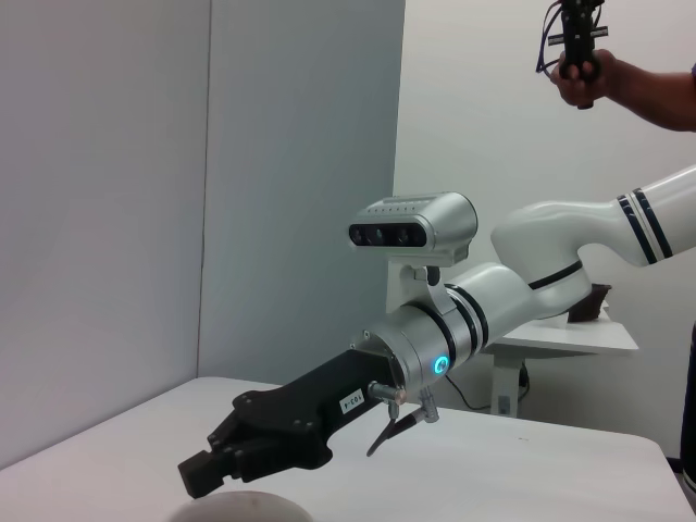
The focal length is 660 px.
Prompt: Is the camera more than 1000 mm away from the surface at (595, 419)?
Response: Yes

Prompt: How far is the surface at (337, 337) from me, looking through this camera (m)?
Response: 1.254 m

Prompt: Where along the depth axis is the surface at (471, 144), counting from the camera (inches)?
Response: 93.4 in

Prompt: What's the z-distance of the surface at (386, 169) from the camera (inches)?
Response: 53.2 in

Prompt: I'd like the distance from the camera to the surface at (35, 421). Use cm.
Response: 64.9 cm

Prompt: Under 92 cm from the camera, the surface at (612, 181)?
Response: No

